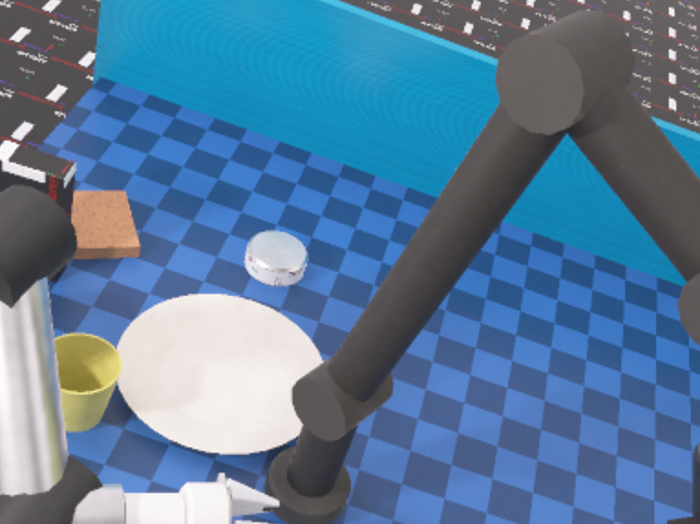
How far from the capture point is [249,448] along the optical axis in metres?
1.216

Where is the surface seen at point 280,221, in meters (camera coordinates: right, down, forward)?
(-0.102, -0.059, 1.557)

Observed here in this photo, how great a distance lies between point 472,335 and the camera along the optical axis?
1478 mm

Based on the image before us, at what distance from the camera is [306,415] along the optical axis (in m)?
1.076

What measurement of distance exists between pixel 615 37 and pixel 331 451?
55.4 cm

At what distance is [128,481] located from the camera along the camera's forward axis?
3.829 feet

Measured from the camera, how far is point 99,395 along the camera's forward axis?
115.2cm

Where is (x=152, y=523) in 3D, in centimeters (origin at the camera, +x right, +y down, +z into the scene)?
(-17.7, 23.6, 94.6)

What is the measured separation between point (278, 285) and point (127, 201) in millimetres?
242

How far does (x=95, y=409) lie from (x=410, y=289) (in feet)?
1.452

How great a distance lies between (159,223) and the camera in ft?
4.887

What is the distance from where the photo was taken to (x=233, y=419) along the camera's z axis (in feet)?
4.134

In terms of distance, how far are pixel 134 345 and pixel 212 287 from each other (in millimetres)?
166

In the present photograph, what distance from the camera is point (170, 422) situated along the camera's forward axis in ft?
4.013
